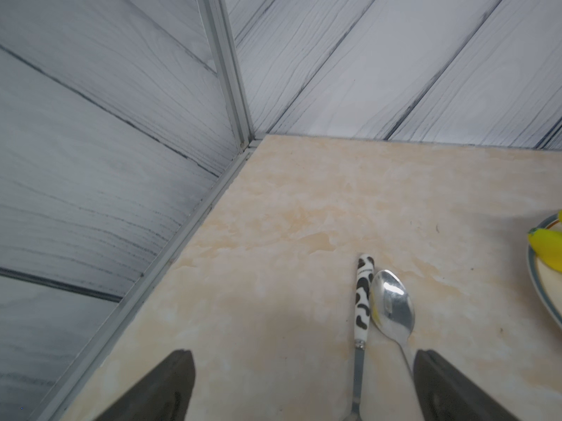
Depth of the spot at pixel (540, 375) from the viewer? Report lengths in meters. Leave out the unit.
0.147
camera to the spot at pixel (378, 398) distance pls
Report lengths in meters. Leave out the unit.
0.153
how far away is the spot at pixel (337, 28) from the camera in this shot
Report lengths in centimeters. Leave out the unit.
34.7
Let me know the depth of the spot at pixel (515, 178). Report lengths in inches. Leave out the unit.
11.5
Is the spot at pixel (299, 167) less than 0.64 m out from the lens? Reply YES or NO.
YES
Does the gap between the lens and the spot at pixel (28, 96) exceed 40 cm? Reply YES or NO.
NO
